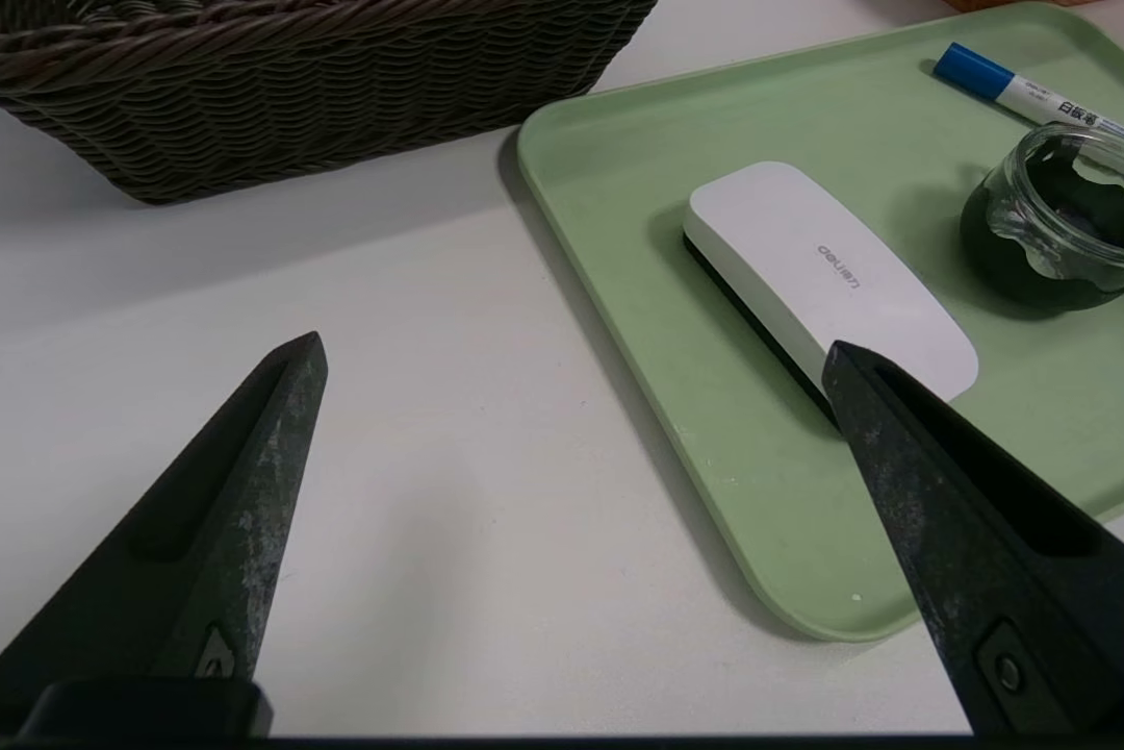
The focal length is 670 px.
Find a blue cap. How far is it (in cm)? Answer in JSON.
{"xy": [972, 71], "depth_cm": 36.9}
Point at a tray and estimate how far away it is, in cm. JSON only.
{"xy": [842, 110], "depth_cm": 36.2}
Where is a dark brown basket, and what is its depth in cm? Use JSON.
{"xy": [209, 95], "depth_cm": 23.8}
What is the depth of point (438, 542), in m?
0.235
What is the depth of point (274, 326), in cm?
27.2
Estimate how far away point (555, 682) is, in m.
0.216
